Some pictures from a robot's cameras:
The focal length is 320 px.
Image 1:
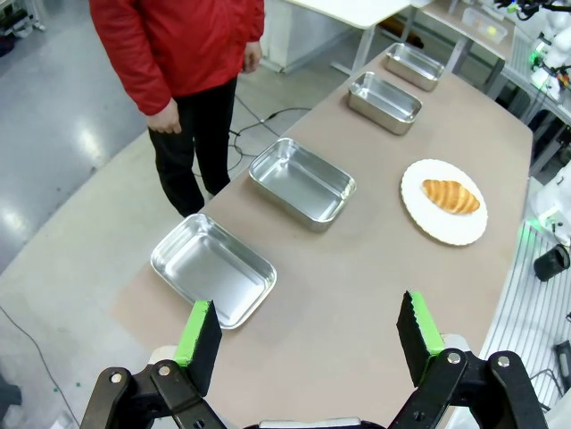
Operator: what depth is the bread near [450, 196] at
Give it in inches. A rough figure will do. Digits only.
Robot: 25
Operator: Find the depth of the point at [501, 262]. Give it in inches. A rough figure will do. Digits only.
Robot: 24
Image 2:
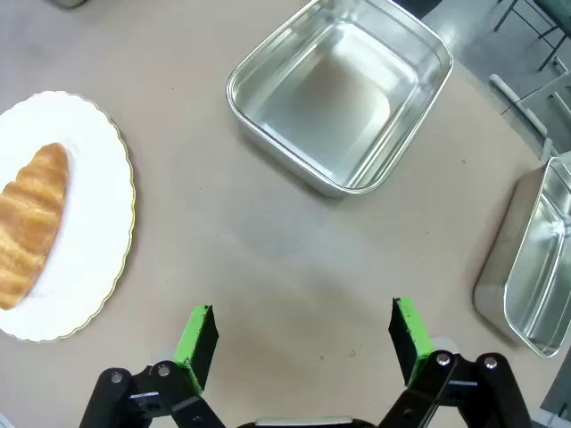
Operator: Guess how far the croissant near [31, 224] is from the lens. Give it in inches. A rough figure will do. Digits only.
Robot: 8
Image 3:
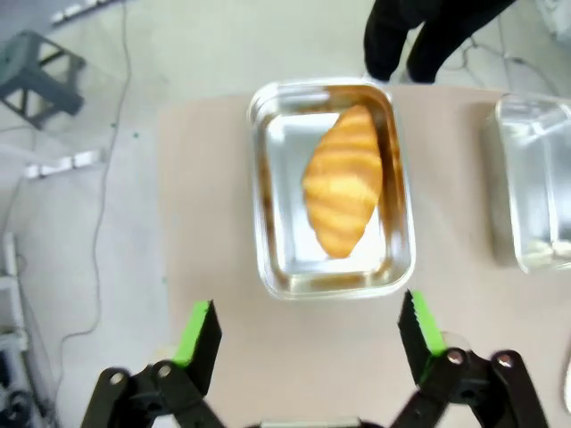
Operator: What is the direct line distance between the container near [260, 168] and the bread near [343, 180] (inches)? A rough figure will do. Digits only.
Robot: 3
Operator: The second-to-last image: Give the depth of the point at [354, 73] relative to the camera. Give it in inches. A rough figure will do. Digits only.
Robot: 11
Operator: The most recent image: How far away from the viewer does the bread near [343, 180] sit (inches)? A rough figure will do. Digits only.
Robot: 10
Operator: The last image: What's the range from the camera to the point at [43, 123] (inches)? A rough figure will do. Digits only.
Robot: 49
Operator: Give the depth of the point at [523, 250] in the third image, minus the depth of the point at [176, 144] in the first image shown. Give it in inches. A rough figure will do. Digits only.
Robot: -29
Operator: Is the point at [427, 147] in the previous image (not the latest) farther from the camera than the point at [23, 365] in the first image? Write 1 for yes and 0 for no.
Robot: 0
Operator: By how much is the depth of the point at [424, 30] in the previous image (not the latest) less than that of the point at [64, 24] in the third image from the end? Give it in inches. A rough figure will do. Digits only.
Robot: 93
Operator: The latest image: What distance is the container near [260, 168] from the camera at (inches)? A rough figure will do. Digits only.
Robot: 11
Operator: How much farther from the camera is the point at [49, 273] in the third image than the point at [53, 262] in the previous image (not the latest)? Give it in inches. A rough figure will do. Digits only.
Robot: 39
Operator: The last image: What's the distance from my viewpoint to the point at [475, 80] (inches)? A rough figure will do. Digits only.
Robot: 48
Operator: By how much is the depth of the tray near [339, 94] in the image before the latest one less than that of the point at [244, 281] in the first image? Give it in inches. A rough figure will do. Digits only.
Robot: 10
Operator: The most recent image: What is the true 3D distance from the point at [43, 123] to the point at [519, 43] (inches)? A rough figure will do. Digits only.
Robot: 98
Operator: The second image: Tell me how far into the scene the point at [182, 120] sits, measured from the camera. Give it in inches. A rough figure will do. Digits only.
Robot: 10
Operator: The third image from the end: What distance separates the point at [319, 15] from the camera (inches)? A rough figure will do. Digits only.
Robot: 80
